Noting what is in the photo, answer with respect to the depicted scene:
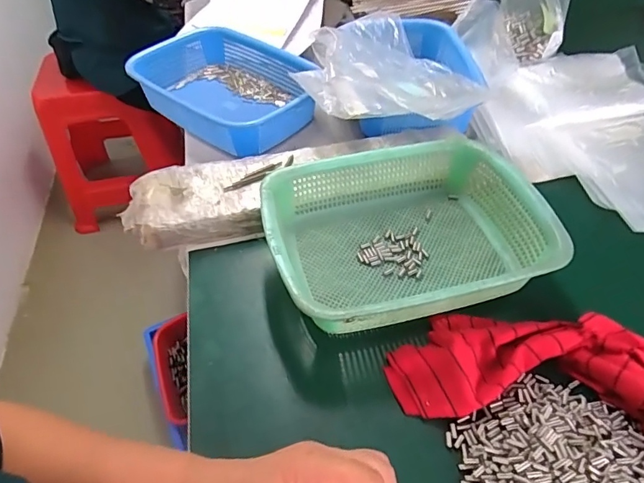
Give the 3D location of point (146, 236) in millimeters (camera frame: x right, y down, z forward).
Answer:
(-201, -6, 533)

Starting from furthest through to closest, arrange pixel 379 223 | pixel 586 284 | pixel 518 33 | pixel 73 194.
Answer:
pixel 73 194
pixel 518 33
pixel 586 284
pixel 379 223

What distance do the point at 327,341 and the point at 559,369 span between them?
231mm

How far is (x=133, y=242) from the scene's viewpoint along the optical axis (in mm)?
1579

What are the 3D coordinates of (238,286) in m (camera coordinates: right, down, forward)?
(-0.094, 0.051, 0.525)

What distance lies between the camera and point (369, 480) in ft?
0.871

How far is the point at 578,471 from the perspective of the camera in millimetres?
376

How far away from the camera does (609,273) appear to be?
2.116ft

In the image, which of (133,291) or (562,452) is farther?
(133,291)

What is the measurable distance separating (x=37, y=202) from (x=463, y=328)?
159.8 cm

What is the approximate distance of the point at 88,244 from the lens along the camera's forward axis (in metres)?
1.542

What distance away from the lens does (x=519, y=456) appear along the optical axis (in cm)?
39.0

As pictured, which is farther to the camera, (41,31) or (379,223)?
(41,31)

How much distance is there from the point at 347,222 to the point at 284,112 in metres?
0.188

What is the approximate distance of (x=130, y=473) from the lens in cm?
30.4

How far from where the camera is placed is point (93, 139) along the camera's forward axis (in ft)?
5.610

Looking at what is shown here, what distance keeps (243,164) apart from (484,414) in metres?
0.410

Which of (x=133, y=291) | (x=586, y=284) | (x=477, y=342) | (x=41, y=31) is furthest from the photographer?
(x=133, y=291)

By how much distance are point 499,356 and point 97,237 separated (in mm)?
1438

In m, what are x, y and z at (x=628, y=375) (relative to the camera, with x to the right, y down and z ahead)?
(0.275, 0.120, 0.417)

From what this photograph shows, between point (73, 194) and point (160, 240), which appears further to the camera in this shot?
point (73, 194)

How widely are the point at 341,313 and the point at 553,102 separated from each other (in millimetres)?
559

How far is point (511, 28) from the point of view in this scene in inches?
32.41
